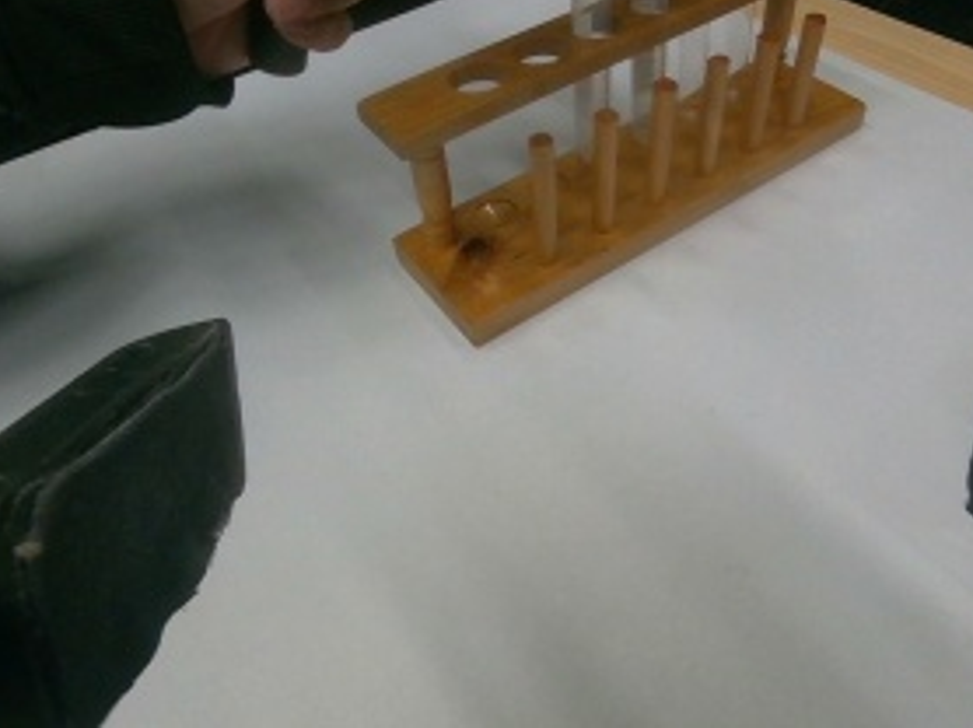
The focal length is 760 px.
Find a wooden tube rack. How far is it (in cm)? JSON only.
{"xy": [505, 250], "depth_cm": 32.8}
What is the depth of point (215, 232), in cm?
37.5
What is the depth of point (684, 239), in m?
0.347
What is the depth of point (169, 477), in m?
0.072
